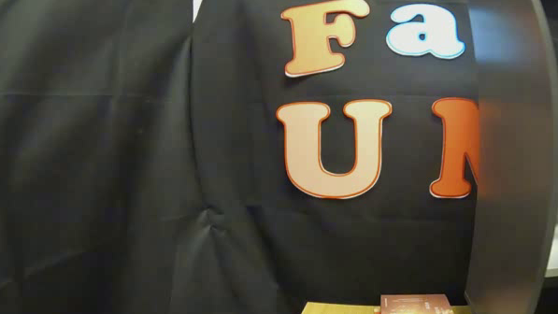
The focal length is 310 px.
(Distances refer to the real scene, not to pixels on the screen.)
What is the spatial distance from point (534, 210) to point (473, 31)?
20.32 inches

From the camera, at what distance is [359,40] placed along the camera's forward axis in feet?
2.729

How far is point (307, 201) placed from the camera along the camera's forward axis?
2.867 ft

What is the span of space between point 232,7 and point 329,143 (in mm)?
655

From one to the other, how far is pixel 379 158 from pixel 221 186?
47.3cm

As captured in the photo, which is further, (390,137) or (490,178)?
(390,137)

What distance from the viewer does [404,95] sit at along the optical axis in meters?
0.775

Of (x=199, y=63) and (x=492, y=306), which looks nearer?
(x=492, y=306)

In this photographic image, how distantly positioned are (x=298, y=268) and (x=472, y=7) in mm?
977

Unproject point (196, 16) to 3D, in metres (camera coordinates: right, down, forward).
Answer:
(-0.312, -0.549, 0.906)

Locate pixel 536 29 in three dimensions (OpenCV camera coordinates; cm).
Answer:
(32.0, -22.5, 26.2)

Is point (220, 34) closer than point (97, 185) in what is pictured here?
No

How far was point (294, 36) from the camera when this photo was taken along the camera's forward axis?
0.891m

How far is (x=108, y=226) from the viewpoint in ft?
2.089

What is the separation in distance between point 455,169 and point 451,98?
0.226 metres

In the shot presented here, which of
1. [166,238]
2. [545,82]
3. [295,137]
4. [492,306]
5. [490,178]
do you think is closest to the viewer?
[545,82]

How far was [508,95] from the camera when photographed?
39.4cm

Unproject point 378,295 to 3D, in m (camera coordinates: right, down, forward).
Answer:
(0.287, 0.478, 0.794)

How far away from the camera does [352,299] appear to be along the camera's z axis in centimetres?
82.6

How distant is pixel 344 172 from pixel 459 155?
325mm

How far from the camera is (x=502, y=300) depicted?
1.153ft

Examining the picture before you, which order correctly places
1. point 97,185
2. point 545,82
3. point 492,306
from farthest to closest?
point 97,185 > point 492,306 > point 545,82

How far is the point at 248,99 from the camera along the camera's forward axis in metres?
0.930
